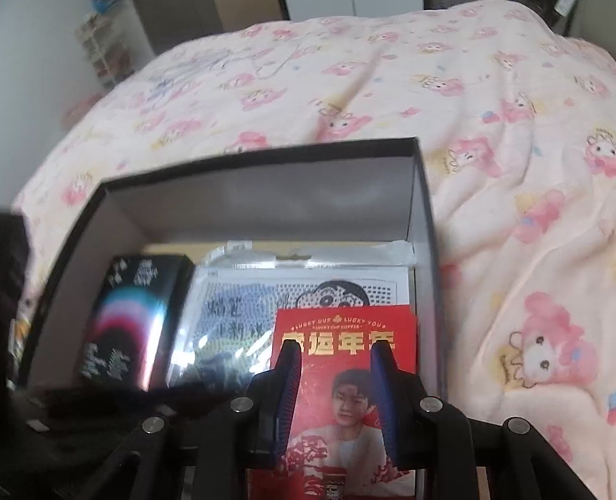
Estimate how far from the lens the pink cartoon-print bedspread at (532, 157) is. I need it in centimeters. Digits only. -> 27.4
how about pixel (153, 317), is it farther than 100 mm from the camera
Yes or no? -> Yes.
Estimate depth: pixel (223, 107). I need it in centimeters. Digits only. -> 49.6
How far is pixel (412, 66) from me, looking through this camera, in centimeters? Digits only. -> 45.6
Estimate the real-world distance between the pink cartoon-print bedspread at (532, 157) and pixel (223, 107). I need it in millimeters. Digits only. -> 502
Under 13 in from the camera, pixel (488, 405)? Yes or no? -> Yes.
